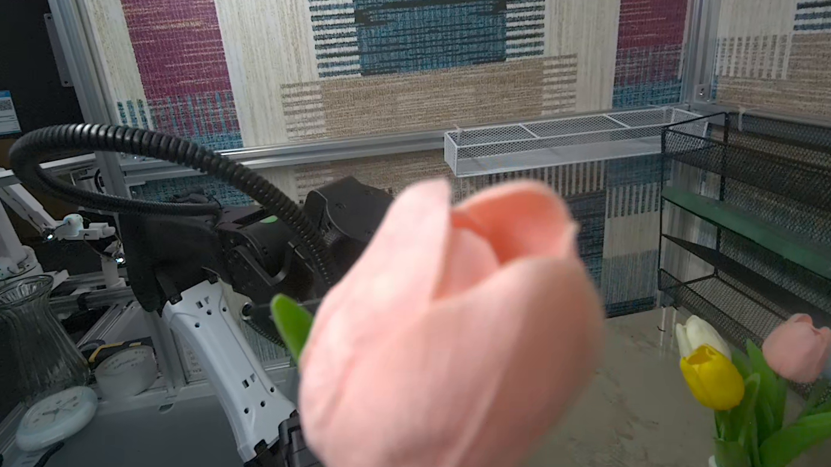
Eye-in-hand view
Question: Tell me: right or left, which way does the pink tulip at x=795, y=349 have to move to be centred across the width of the photo?
Answer: left

Question: Is the width of the yellow tulip at x=715, y=381 larger than 20 millimeters?
Answer: yes

Question: Please state how far the pink tulip at x=795, y=349 has to travel left/right, up/down and forward/back, in directions relative to the camera, to get to the yellow tulip at x=715, y=381.
Answer: left 59 millimeters, down 21 millimeters, back 2 millimeters

